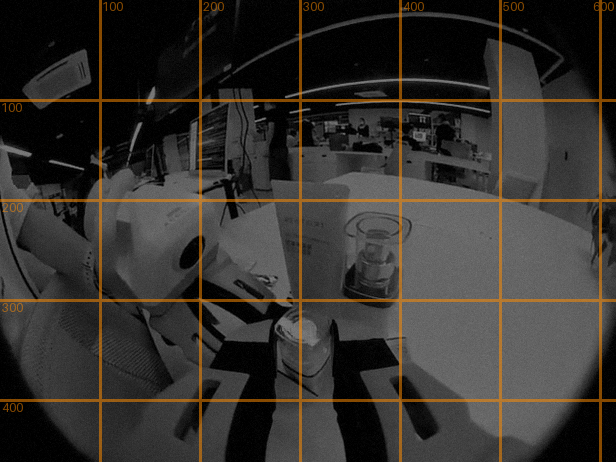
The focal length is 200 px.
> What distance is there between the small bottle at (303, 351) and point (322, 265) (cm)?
about 6.2 centimetres
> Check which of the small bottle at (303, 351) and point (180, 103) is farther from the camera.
point (180, 103)
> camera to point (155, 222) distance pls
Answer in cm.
about 7.7 centimetres
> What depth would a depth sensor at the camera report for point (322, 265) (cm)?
about 14.1 centimetres
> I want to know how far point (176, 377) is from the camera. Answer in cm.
about 16.1 centimetres
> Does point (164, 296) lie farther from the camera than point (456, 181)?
no
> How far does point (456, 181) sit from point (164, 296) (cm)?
about 359.2 centimetres
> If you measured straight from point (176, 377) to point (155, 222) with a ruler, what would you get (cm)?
about 21.7 centimetres
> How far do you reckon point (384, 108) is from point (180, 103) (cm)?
about 534.2 centimetres
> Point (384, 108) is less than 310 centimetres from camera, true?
no
